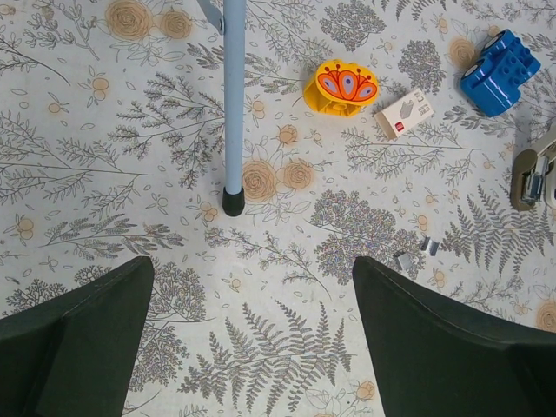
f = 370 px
The camera's distance to the tripod leg near (x=234, y=95) comes out to 24.7 cm.
Of the blue brick near (x=500, y=60) and the cloth near (x=252, y=265), the more distant from the viewpoint is the blue brick.
In camera coordinates, the yellow-orange toy near (x=340, y=87) has a depth of 34.4 cm.
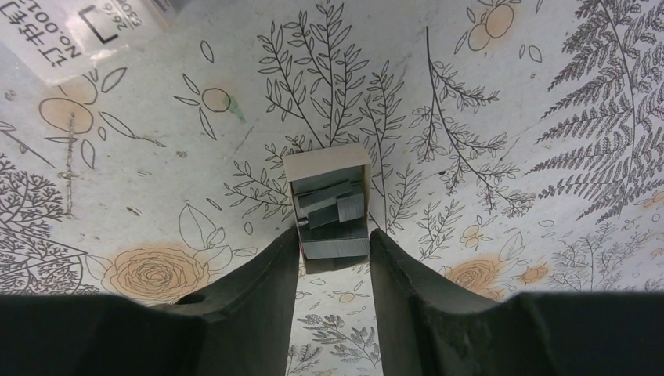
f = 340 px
The camera's distance to the printed white box near (x=86, y=32) comes out to 7.2 cm.
Of point (x=88, y=95) and point (x=63, y=273), the more distant from the viewpoint is point (x=63, y=273).
In camera coordinates, point (x=331, y=182) has a depth of 12.4 cm.
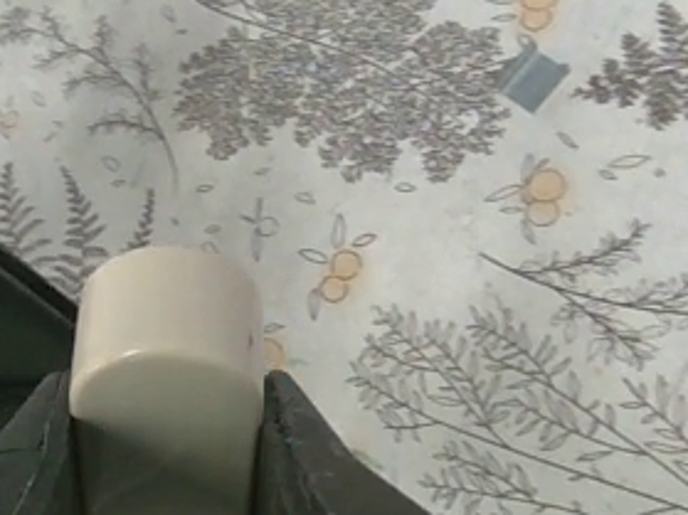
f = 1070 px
The camera's distance to the beige stapler near (x=166, y=341) comes out to 11.1 cm.
Of point (x=575, y=264) and point (x=80, y=425), the more distant from the viewpoint is point (x=575, y=264).
In camera coordinates, point (x=252, y=38) has a depth of 36.4 cm.
